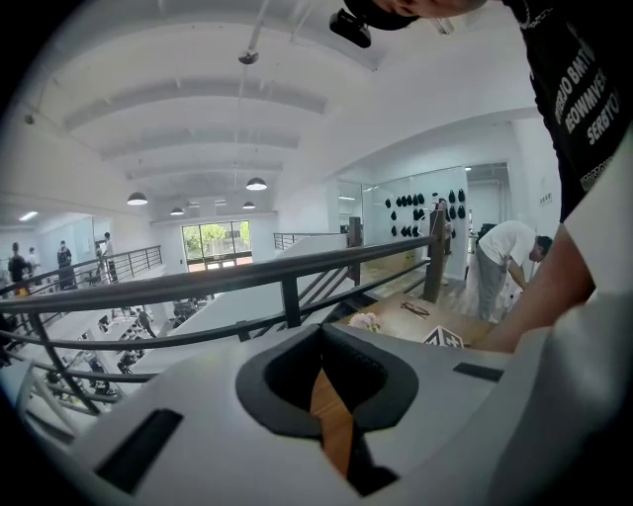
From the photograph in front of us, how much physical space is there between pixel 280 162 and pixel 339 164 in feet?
10.85

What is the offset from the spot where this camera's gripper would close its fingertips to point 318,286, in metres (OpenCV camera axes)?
(-0.009, 0.492, 2.245)

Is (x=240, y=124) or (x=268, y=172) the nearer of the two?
(x=240, y=124)

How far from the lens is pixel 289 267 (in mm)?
540

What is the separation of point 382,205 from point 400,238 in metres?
1.09

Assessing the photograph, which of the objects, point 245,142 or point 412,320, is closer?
point 412,320

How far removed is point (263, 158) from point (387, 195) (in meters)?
4.07

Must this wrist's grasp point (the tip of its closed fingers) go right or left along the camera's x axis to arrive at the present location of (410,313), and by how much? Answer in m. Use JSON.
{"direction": "right", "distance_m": 0.411}

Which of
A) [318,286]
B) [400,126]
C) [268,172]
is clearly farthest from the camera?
[268,172]

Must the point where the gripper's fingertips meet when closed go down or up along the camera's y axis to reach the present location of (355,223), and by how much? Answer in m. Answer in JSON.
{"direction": "up", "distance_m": 0.537}

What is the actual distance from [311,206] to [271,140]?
215.4 cm

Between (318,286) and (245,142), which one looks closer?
(318,286)

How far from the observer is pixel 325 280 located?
2406 millimetres

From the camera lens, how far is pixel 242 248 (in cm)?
621.7

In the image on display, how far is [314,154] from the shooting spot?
3.17 meters

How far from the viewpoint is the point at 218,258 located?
5793 mm

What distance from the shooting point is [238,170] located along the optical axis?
14.228 feet

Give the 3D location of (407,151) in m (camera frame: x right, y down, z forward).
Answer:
(1.730, -1.963, 2.334)

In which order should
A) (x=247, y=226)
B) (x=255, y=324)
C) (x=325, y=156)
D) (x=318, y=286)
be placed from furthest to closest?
(x=247, y=226), (x=325, y=156), (x=318, y=286), (x=255, y=324)

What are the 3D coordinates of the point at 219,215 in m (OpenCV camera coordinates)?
(-3.997, -1.454, 5.247)

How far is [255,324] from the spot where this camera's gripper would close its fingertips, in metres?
0.53

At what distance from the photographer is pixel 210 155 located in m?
3.39

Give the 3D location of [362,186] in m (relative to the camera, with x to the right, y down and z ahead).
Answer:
(1.262, -1.923, 4.052)

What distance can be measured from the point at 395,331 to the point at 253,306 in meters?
1.90

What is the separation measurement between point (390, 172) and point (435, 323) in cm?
389.2

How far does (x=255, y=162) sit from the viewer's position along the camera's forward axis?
176.24 inches

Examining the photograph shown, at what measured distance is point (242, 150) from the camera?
363.9 cm
